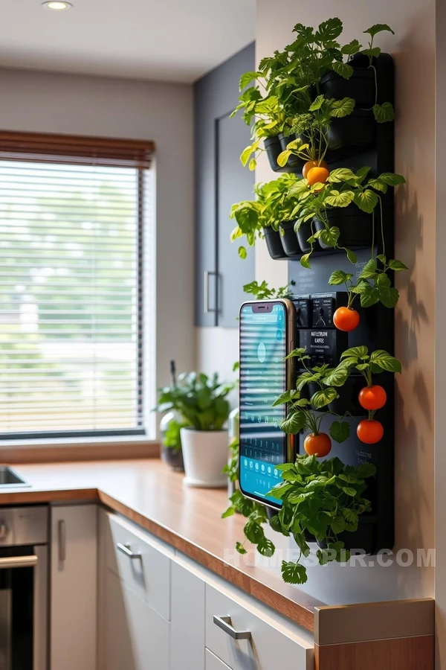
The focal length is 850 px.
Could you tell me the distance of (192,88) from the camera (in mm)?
3709

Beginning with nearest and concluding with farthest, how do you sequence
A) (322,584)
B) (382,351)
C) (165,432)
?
(382,351), (322,584), (165,432)

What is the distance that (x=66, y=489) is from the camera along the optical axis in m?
2.83

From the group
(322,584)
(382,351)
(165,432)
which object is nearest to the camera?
(382,351)

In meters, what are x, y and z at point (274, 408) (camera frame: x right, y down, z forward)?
(0.11, 0.15, 1.78)

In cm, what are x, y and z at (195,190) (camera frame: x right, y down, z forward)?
(-12, -63, 371)

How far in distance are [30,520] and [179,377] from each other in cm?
90

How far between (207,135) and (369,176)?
2.01 m

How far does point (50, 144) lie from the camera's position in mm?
3496

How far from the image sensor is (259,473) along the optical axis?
6.06 feet

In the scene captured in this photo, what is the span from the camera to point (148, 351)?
3707 millimetres

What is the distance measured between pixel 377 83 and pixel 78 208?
220 cm

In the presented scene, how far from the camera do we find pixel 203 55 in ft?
10.7

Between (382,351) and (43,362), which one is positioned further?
(43,362)

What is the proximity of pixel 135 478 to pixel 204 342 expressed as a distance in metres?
0.76

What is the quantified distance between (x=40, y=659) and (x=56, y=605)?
193mm

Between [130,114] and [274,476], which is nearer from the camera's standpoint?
[274,476]

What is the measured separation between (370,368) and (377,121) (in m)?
0.46

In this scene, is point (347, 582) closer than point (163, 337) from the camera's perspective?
Yes

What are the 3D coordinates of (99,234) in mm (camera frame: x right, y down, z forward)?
(-524, -429, 3611)

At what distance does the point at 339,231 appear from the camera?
1555 millimetres

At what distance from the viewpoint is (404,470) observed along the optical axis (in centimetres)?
155

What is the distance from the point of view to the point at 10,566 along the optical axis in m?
2.77
